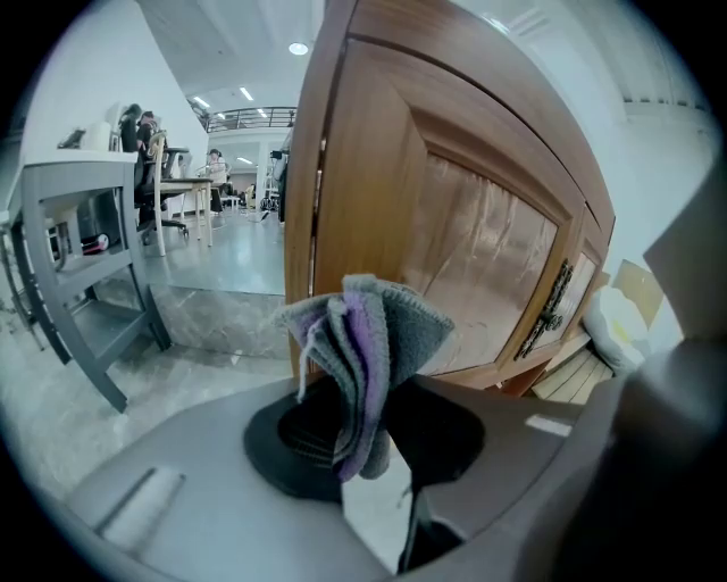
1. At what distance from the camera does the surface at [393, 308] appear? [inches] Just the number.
3.0
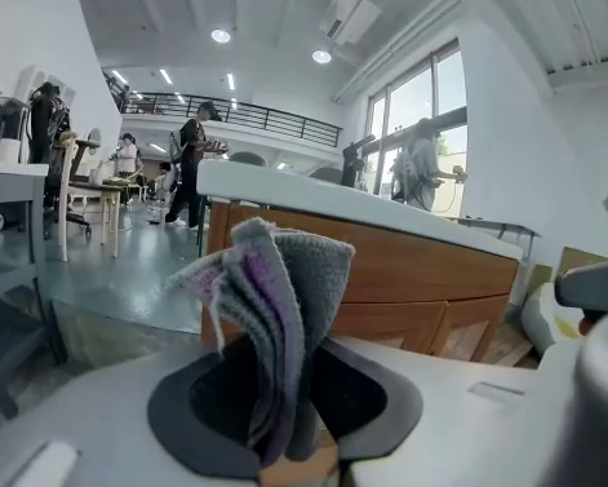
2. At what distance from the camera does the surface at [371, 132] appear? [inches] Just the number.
206.4
